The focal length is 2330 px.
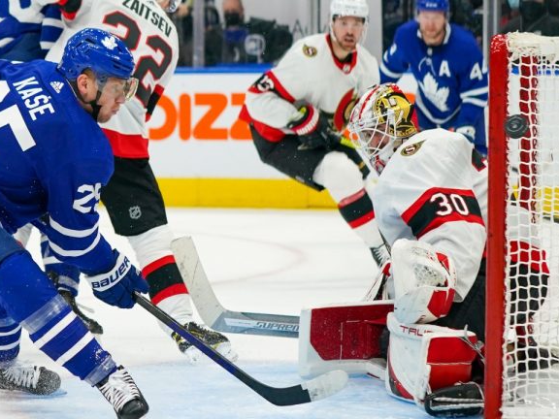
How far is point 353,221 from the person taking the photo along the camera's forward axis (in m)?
8.36

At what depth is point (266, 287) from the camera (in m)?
8.33

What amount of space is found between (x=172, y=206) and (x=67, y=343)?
882cm

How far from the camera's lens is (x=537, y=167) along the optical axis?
4879mm

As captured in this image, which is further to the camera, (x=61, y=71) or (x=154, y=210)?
(x=154, y=210)

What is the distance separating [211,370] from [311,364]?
0.42 m

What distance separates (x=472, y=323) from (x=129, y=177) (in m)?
1.53

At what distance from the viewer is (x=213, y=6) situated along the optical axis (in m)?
13.1

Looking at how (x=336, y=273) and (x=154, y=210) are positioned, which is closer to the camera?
(x=154, y=210)

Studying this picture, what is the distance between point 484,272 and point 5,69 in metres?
1.17

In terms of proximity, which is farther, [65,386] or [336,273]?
[336,273]

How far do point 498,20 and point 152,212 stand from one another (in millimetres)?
6012

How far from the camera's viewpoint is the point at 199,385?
216 inches

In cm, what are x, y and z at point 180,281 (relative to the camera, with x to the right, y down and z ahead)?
(-27, 19, 629)

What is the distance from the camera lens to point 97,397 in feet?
17.3

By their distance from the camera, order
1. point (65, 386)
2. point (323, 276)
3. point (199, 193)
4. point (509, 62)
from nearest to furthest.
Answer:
point (509, 62) → point (65, 386) → point (323, 276) → point (199, 193)

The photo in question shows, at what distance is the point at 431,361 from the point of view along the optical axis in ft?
15.7

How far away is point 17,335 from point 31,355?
0.88m

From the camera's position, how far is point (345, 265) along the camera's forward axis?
9460 mm

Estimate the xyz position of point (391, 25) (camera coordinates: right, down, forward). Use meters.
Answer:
(0.60, -0.98, 12.43)

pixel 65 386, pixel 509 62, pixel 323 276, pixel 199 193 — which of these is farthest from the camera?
pixel 199 193

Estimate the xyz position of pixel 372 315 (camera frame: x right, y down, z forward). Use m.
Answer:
(0.22, 0.25, 5.55)

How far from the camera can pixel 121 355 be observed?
619 centimetres
